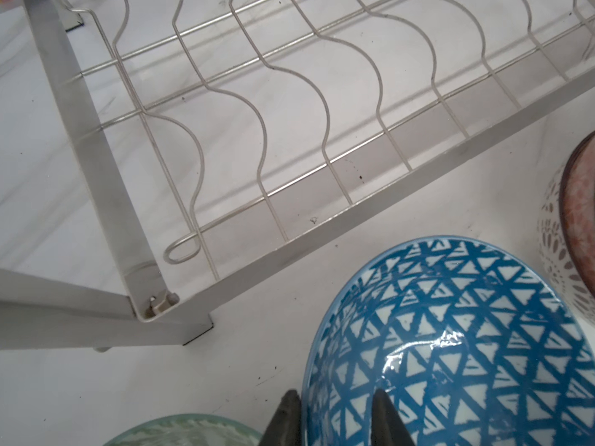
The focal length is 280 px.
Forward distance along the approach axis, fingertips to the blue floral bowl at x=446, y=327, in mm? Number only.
47
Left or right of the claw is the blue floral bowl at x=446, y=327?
right
